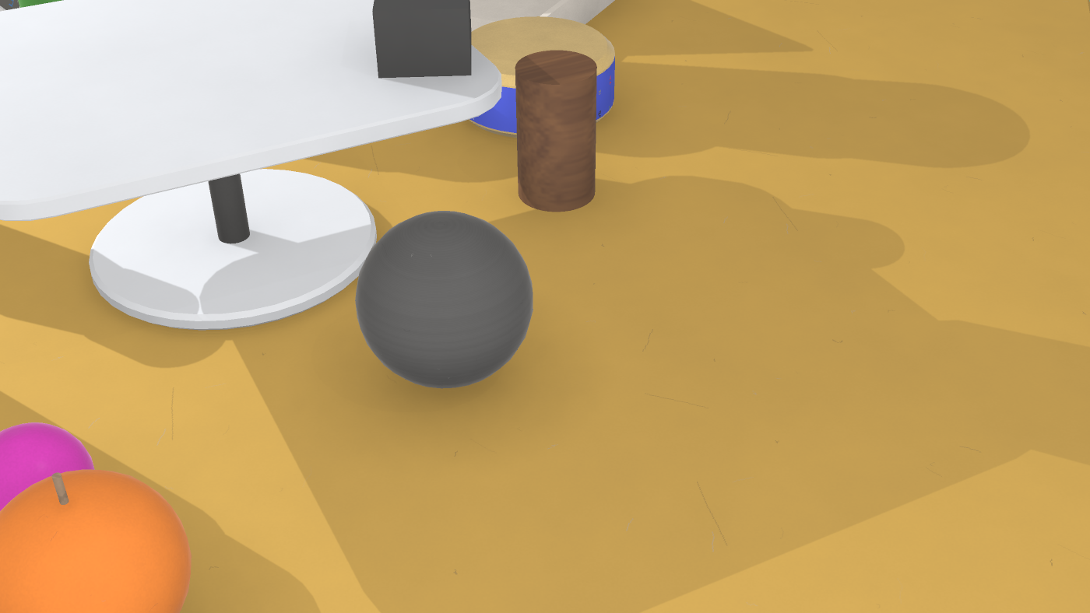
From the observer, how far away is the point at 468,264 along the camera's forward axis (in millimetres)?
459

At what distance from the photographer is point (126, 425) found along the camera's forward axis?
1.581ft

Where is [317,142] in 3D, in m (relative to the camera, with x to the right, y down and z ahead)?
(-0.083, -0.060, 0.468)

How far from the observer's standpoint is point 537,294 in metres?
0.550

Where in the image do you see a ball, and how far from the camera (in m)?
(444, 299), 0.455 m

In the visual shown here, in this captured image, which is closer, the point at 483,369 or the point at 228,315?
the point at 483,369

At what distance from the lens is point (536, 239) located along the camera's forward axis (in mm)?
586

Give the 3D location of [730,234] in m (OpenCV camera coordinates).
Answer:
(0.085, -0.033, 0.588)

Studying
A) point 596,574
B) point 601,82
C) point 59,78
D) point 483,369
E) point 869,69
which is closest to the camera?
point 596,574

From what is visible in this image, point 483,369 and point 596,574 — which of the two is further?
point 483,369

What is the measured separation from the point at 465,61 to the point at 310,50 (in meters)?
0.070

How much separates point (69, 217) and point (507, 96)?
0.219 meters

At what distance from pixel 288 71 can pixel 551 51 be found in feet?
0.448

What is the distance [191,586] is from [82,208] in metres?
0.134

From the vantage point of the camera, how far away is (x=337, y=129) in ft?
1.548

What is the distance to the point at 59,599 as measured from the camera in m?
0.354

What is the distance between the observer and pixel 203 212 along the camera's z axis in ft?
1.943

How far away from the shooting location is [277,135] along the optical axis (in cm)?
46.8
